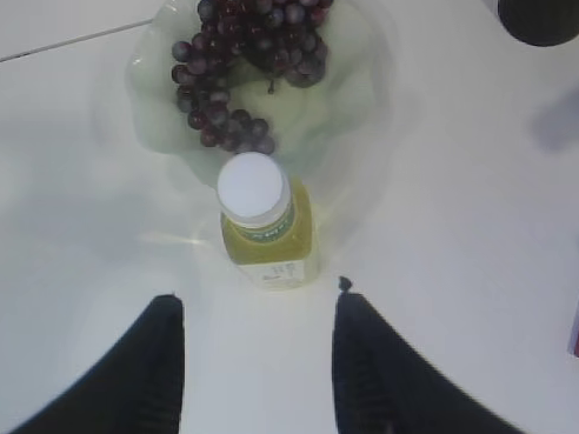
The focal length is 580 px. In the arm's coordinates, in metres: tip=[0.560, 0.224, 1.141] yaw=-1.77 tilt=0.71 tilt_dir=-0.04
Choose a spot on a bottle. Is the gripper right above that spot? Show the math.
Bottle: at (267, 226)
Going straight down, the gripper lands at: (314, 371)
Gap right in the picture ≈ -0.018 m
Gap up in the picture ≈ 0.076 m
Picture right, in the arm's axes = (cos(yaw), sin(yaw)) = (cos(-1.77), sin(-1.77)) = (-0.198, -0.980)
Picture up, in the arm's axes = (-sin(yaw), cos(yaw)) = (0.980, -0.198)
Move = gap right × picture right + gap up × picture up = -0.018 × (-0.198, -0.980) + 0.076 × (0.980, -0.198) = (0.078, 0.003) m
Target = tip + move = (0.560, 0.224) + (0.078, 0.003) = (0.638, 0.227) m
Length of the move = √(0.078² + 0.003²) = 0.078 m
Lined up (within 0.02 m)? 0.078 ≥ 0.02, so no
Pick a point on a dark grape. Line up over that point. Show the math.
Dark grape: at (181, 49)
Going straight down, the gripper lands at: (314, 371)
Gap right in the picture ≈ -0.108 m
Gap up in the picture ≈ 0.273 m
Picture right, in the arm's axes = (cos(yaw), sin(yaw)) = (cos(-1.77), sin(-1.77)) = (-0.198, -0.980)
Picture up, in the arm's axes = (-sin(yaw), cos(yaw)) = (0.980, -0.198)
Move = gap right × picture right + gap up × picture up = -0.108 × (-0.198, -0.980) + 0.273 × (0.980, -0.198) = (0.289, 0.052) m
Target = tip + move = (0.560, 0.224) + (0.289, 0.052) = (0.849, 0.276) m
Length of the move = √(0.289² + 0.052²) = 0.294 m
Lined up to begin with (within 0.02 m)? 0.294 ≥ 0.02, so no
